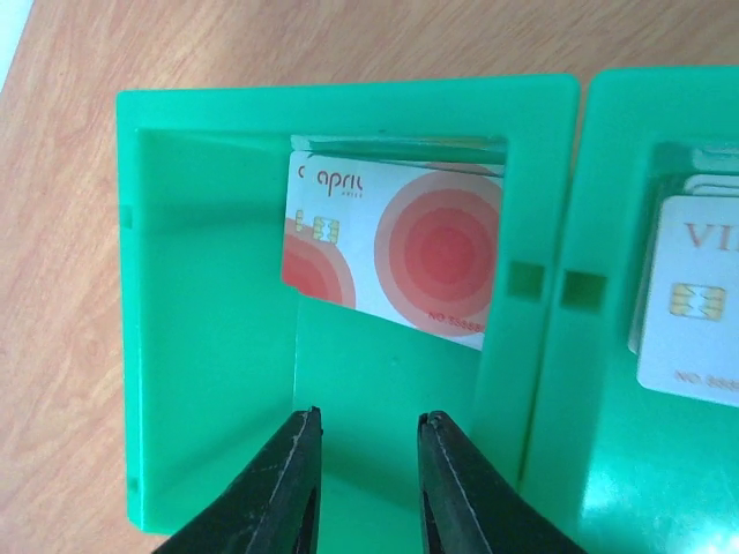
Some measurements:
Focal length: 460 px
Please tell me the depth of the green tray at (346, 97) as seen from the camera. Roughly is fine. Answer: 10 centimeters
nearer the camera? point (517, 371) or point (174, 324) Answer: point (517, 371)
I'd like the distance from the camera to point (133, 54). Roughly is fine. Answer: 24 centimeters
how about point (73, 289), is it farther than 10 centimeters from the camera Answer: yes
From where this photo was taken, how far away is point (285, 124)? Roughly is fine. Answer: 10 centimeters
